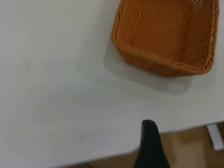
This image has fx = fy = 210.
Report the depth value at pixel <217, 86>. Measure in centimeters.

48.5cm

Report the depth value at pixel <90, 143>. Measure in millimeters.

406mm

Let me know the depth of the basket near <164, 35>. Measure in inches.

20.3in

